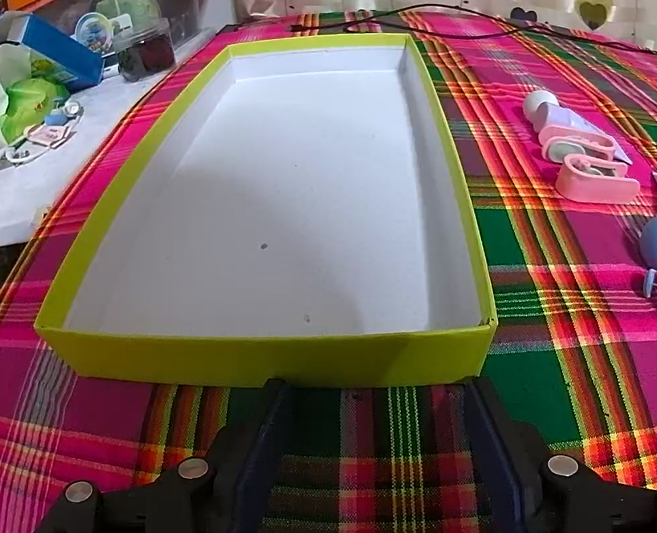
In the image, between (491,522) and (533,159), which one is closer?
(491,522)

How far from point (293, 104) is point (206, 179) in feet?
0.318

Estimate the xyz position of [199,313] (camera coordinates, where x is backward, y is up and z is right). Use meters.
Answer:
(-0.152, -0.018, -0.050)

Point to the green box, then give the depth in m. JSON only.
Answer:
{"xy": [280, 351], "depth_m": 0.113}

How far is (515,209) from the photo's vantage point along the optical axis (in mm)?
180

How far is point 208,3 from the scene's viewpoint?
54.7 cm

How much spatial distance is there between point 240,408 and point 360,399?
3.9cm

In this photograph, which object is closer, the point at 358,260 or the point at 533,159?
the point at 358,260

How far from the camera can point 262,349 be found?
0.113 m

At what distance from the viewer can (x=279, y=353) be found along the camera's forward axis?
0.372 ft

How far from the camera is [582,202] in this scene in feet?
0.592

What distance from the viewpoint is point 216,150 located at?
238mm

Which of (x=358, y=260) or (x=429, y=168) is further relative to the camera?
(x=429, y=168)

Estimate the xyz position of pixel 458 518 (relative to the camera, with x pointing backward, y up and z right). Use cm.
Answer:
(-9.4, -7.0, 3.4)

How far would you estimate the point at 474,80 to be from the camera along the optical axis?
29.4 cm

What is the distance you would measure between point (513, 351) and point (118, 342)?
0.131 metres

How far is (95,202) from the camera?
0.222 m

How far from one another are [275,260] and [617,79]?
16.38 inches
